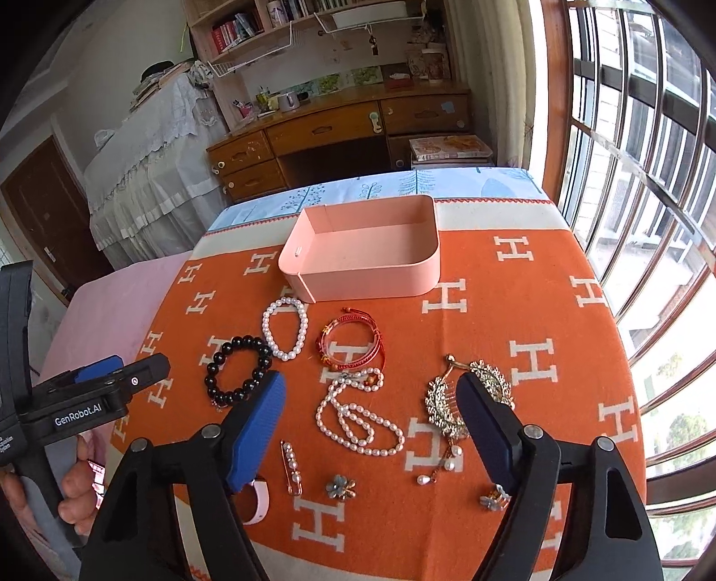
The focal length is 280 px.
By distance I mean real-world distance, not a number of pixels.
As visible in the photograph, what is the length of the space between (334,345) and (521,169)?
18.05 inches

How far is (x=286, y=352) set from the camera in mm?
275

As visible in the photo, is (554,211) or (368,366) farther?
(554,211)

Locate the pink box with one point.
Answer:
(367,264)

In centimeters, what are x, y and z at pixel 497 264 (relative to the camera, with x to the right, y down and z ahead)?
(14.5, -4.9, 28.6)

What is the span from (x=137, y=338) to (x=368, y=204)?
0.718 meters

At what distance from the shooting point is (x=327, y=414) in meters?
0.227

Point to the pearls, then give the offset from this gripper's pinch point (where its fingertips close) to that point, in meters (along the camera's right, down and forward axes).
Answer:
(358,425), offset (-0.011, 0.062, 0.086)

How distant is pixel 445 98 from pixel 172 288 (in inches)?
40.59

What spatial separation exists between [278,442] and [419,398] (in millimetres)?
132

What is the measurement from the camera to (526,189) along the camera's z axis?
0.366m

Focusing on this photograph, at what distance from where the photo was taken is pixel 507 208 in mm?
342

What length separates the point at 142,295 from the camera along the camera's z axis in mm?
675

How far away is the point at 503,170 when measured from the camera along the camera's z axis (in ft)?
1.367

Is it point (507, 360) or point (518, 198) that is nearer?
point (507, 360)

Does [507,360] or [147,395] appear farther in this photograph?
[147,395]

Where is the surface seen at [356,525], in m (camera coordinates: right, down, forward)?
(-0.010, 0.169, 0.163)

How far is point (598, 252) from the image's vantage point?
1.871ft

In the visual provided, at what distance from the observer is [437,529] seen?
0.150 meters
